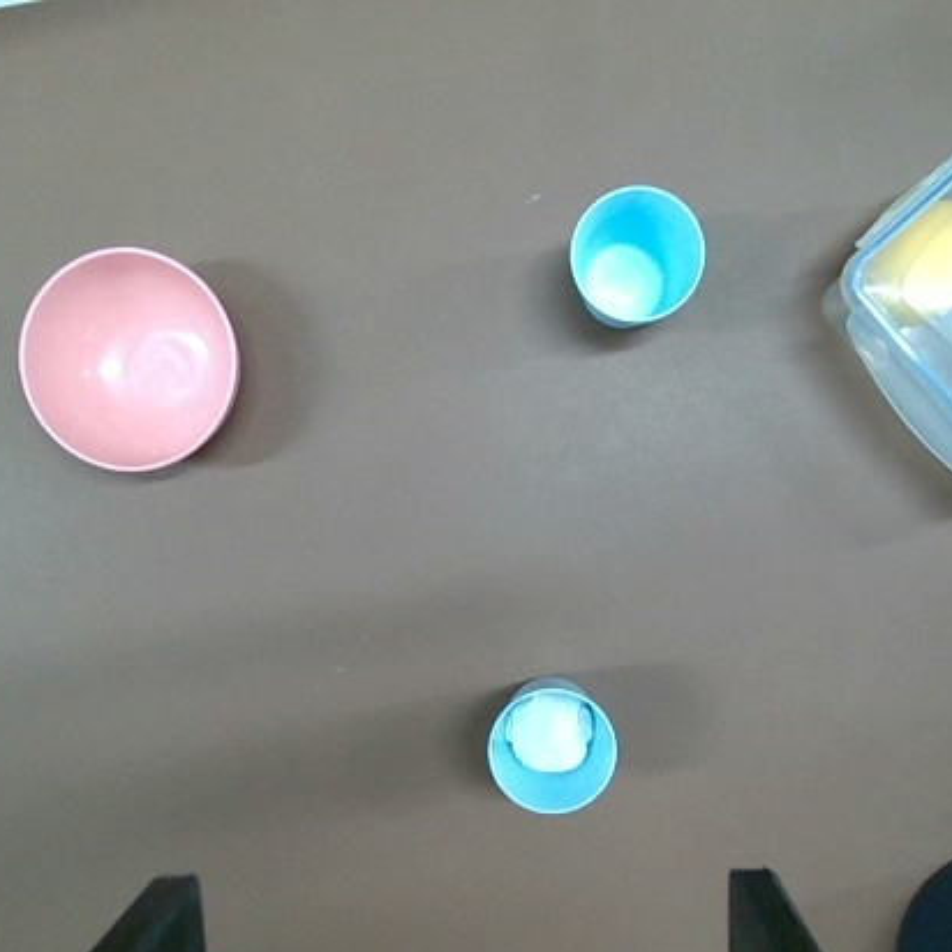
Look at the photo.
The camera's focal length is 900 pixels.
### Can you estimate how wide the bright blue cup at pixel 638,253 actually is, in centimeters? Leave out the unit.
8

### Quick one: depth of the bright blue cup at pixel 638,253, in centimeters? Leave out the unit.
57

